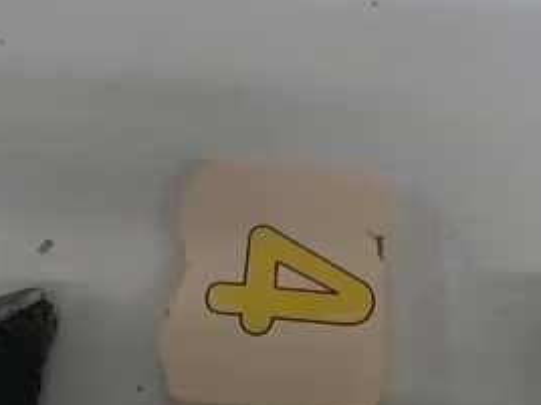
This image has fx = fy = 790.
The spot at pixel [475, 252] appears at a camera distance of 4.3 in.
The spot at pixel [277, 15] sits 5.2 in from the camera.
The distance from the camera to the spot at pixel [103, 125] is 4.7 in.
